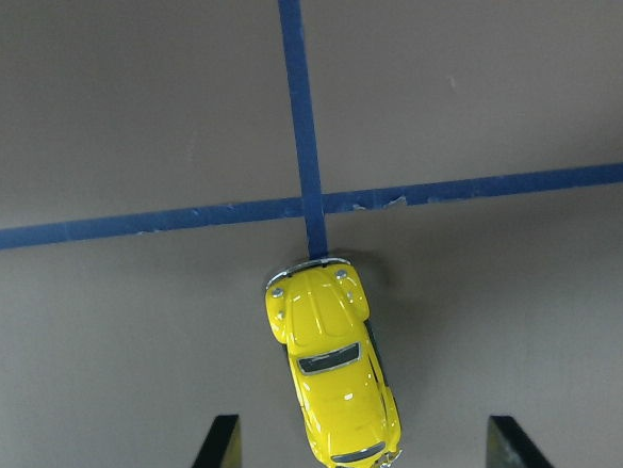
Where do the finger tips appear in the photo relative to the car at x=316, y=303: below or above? below
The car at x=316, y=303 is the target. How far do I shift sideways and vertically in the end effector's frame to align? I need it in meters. left: 0.015 m, then up: 0.032 m
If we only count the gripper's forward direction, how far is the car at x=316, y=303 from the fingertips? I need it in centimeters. 5.5 cm
